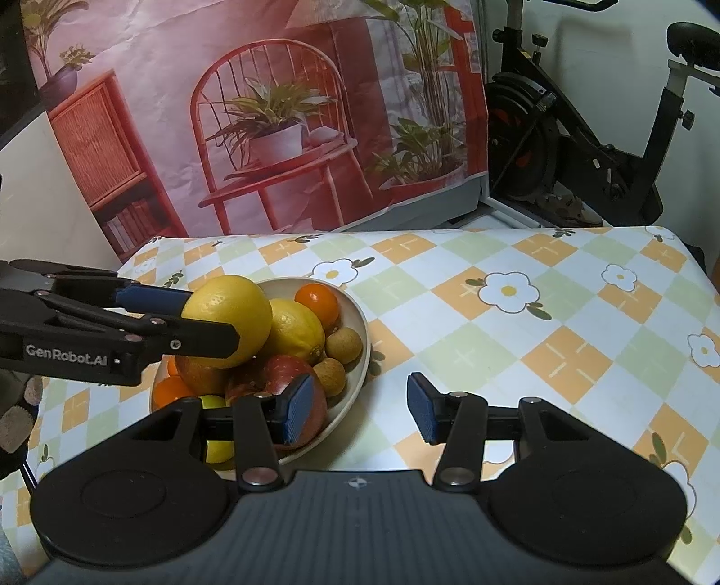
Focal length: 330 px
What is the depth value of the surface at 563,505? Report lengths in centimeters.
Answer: 4.2 centimeters.
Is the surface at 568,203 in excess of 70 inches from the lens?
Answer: No.
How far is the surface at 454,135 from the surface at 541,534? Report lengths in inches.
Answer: 45.5 inches.
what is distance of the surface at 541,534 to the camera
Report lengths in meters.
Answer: 0.037 meters.
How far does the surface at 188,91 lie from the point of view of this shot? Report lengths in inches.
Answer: 24.2 inches.
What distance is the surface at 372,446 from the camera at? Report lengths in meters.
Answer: 0.205 meters.
